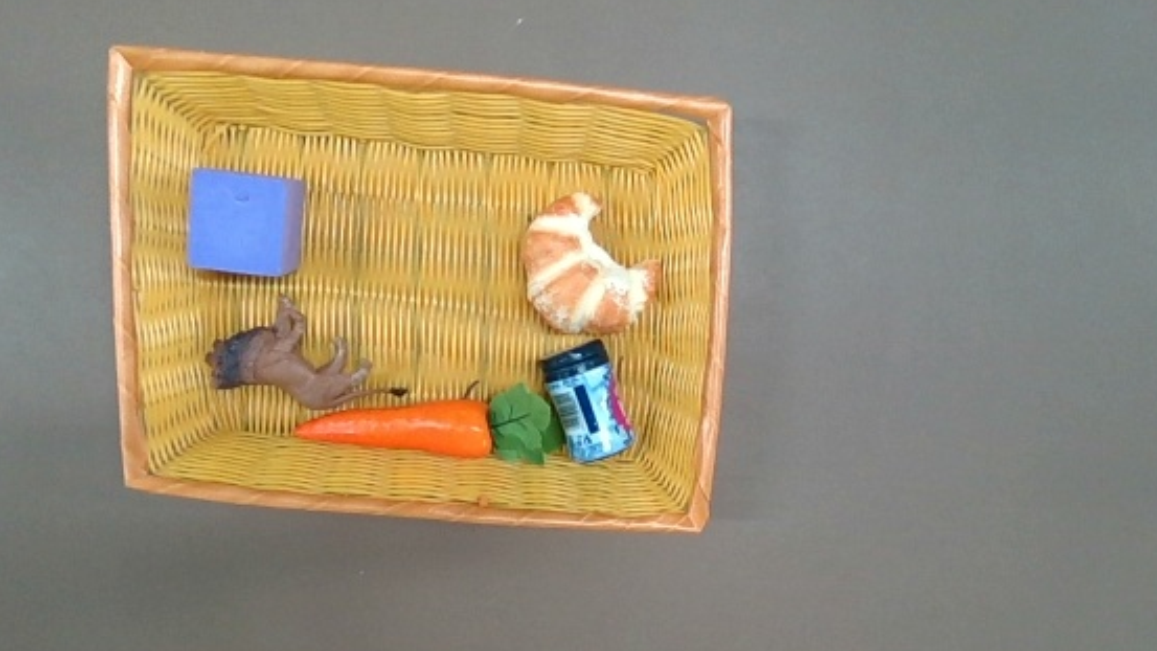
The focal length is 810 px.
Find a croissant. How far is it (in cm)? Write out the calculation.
Position in the image: (580, 287)
Endpoints: (531, 221), (632, 322)
Span in pixels = √((632 − 531)² + (322 − 221)²) = 143 px
Real span ≈ 9.7 cm
Depth = focal length × real span / span in pixels = 810 × 9.7 / 143 = 54.9 cm
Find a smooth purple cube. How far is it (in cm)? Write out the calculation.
Position in the image: (245, 218)
Endpoints: (191, 217), (301, 229)
Span in pixels = √((301 − 191)² + (229 − 217)²) = 111 px
Real span ≈ 6.7 cm
Depth = focal length × real span / span in pixels = 810 × 6.7 / 111 = 48.9 cm
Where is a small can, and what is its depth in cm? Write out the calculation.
Position in the image: (580, 379)
Endpoints: (569, 350), (606, 457)
Span in pixels = √((606 − 569)² + (457 − 350)²) = 113 px
Real span ≈ 7.7 cm
Depth = focal length × real span / span in pixels = 810 × 7.7 / 113 = 55.2 cm
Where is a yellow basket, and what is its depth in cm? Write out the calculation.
Position in the image: (427, 166)
Endpoints: (114, 269), (725, 318)
Span in pixels = √((725 − 114)² + (318 − 269)²) = 613 px
Real span ≈ 39.4 cm
Depth = focal length × real span / span in pixels = 810 × 39.4 / 613 = 52.1 cm
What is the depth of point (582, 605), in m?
0.618
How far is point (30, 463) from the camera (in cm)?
59.3
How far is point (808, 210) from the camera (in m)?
0.585
